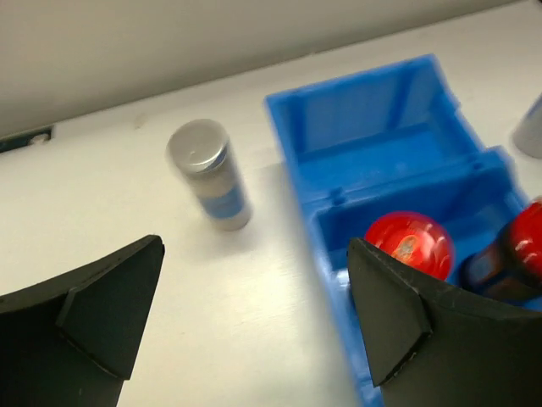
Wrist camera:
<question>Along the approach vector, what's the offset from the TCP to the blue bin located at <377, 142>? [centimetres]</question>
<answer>28.7 centimeters.</answer>
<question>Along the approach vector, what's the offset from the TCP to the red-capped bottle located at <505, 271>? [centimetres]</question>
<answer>5.3 centimeters.</answer>
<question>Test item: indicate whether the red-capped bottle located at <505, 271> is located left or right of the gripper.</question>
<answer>Right.</answer>
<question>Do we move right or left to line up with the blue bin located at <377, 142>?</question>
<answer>Right.</answer>
